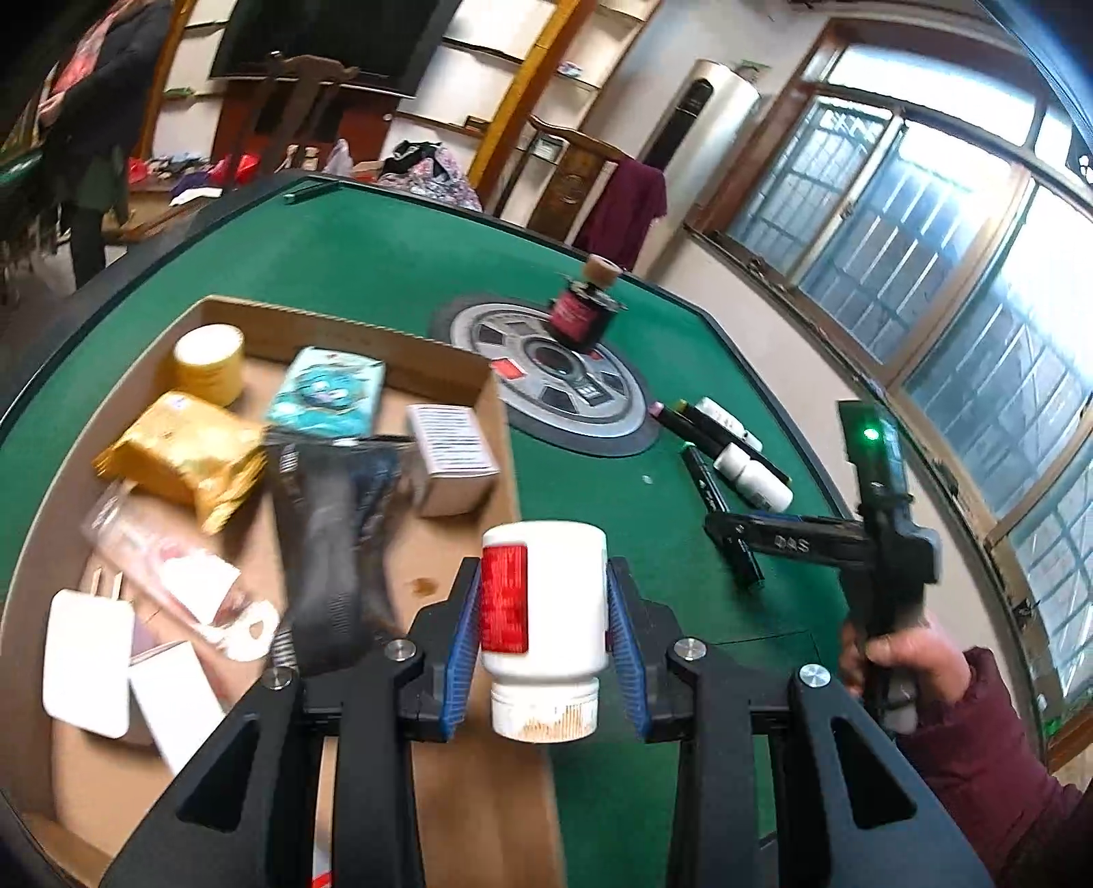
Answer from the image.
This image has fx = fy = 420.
Distance of the yellow tape roll at (207,361) from the lens? Maybe 157 mm.
Is the breadth of the small white carton at (453,458) smaller than 20 mm? (Y/N) N
From the camera's point of view, is the cardboard box at (473,806) or the teal packet at (325,399) farther away? The farther one is the teal packet.
How far apart are the small white carton at (453,458) and the green table at (381,259) in real space, point to point? roughly 312 mm
Longest side of the small white carton at (453,458) — how long? I'd put the small white carton at (453,458) at 56 mm.
which is nearer, the green table at (381,259) or the black pouch at (328,546) That's the black pouch.
